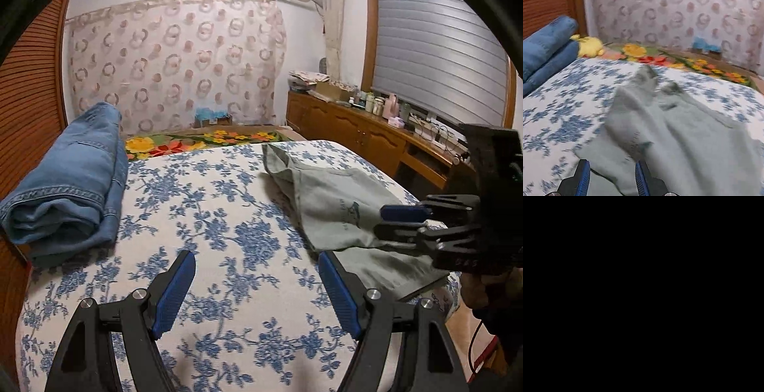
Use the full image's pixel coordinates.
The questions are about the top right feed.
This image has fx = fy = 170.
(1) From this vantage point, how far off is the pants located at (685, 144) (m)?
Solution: 0.212
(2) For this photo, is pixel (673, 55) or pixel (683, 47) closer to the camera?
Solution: pixel (673, 55)
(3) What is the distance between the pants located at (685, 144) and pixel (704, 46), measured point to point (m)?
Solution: 1.770
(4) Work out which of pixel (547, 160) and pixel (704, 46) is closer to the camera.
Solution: pixel (547, 160)
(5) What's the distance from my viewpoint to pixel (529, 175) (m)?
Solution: 0.161
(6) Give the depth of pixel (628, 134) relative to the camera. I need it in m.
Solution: 0.206
